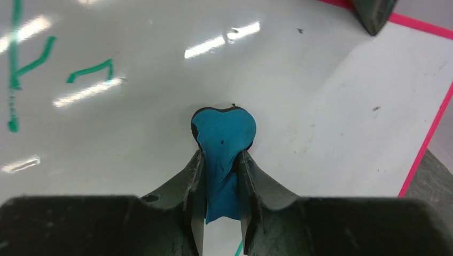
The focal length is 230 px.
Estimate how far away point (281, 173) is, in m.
0.179
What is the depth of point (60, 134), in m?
0.130
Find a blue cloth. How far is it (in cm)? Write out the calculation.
Location: (224, 129)
Endpoints: (222, 111), (232, 218)
Size in the image = √((232 - 222)² + (218 - 111)²) = 107 px
Physical size ≈ 6.2 cm
Depth = focal length × physical size / size in the image = 230 × 6.2 / 107 = 13.3 cm
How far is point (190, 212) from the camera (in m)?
0.065
